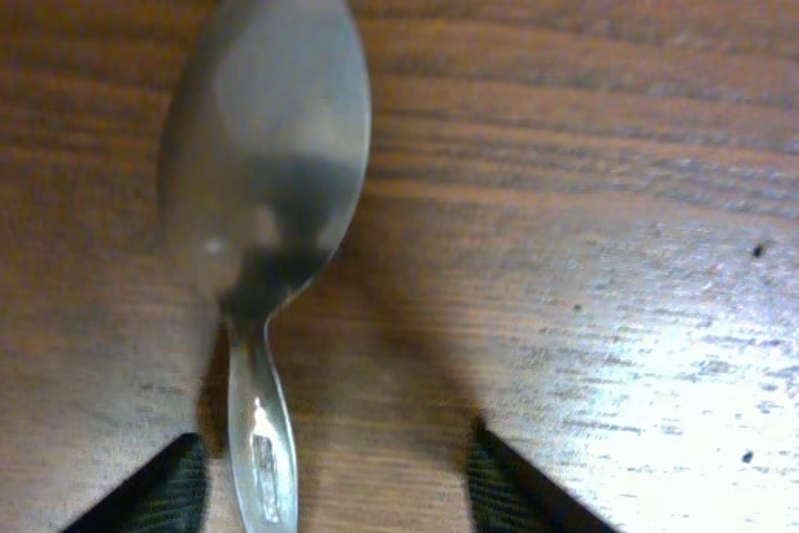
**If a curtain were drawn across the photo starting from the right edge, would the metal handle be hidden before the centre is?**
no

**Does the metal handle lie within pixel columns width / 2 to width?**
no

